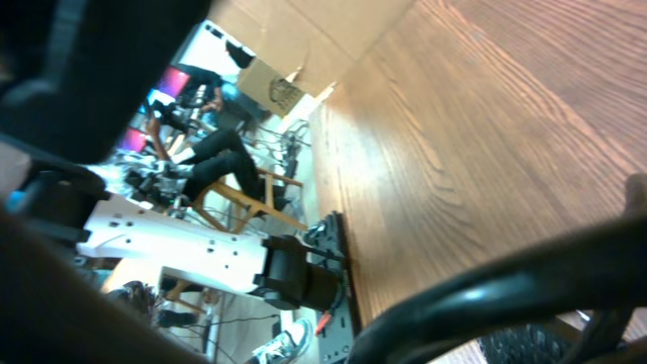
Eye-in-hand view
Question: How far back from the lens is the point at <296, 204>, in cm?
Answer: 263.9 centimeters

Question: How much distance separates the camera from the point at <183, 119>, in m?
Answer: 2.825 meters

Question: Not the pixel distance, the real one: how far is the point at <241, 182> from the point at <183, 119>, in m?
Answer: 0.956 meters

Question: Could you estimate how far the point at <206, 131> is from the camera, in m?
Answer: 2.895 meters

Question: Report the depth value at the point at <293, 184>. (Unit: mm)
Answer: 2768 millimeters

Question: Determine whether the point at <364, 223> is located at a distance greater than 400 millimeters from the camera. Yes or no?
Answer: Yes

